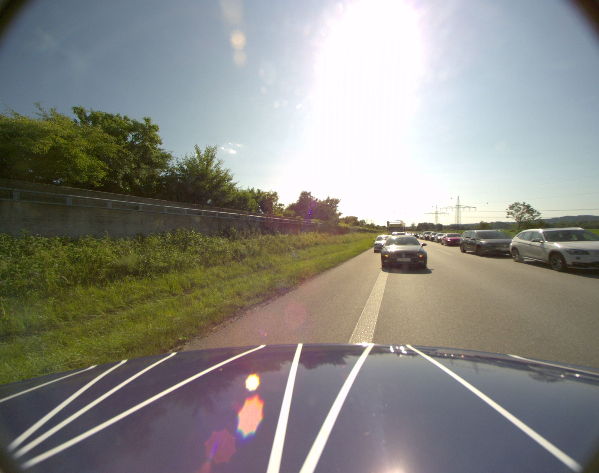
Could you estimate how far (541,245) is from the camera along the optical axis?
8.31 meters

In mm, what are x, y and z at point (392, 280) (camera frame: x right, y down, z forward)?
(3278, 1485, 7509)

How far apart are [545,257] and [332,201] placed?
81.2 feet

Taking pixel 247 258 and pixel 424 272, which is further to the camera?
pixel 247 258

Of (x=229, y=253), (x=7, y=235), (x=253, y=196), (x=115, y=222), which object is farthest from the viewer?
(x=253, y=196)

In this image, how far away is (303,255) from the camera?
47.1 ft

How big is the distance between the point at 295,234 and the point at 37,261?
570 inches

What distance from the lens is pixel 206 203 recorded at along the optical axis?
11165 millimetres

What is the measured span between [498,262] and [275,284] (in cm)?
1172

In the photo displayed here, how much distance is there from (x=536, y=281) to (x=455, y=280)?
227 centimetres

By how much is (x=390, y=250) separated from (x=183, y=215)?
8.85m

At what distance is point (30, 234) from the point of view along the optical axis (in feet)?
16.7

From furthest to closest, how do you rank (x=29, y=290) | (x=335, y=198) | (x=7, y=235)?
(x=335, y=198)
(x=7, y=235)
(x=29, y=290)

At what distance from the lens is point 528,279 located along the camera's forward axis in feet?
23.3

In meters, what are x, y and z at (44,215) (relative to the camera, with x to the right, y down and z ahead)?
(-6.43, -0.58, 5.27)

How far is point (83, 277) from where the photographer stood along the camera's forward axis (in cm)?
491

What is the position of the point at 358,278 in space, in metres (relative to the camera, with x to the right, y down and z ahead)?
(2.18, 1.52, 7.97)

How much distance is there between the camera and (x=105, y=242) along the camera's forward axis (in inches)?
248

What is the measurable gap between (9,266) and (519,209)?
240 ft

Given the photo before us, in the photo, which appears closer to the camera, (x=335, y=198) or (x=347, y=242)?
(x=347, y=242)

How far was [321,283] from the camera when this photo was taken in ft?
24.1

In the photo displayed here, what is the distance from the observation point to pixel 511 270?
8.72 metres

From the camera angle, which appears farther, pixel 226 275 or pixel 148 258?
pixel 226 275
